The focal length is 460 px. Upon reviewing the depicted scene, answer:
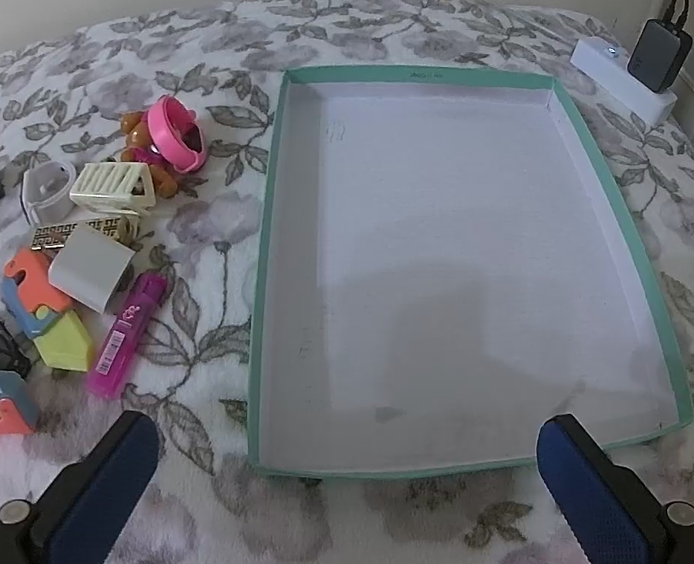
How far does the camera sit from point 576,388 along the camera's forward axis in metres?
0.225

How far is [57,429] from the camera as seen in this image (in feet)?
0.708

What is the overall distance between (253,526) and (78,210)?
0.837 feet

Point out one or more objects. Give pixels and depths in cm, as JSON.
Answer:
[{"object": "shallow teal-rimmed cardboard tray", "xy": [262, 279], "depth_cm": 25.4}]

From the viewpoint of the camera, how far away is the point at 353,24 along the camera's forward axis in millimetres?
425

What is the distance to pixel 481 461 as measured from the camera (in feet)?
0.683

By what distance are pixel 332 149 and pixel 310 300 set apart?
0.123 metres

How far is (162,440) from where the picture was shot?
216mm

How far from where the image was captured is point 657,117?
345 mm

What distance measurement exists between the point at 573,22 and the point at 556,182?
1.040ft

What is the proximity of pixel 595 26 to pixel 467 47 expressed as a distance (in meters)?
0.224

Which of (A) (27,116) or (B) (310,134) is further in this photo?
(A) (27,116)

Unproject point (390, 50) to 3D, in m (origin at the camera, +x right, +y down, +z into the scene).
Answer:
(0.042, -0.220, 0.396)

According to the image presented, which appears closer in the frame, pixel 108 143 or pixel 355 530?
pixel 355 530

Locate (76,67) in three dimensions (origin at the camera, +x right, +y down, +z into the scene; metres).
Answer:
(-0.309, -0.245, 0.415)

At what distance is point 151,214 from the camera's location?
0.972 ft

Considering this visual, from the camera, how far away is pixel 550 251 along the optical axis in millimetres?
272

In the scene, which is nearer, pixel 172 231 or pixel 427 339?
pixel 427 339
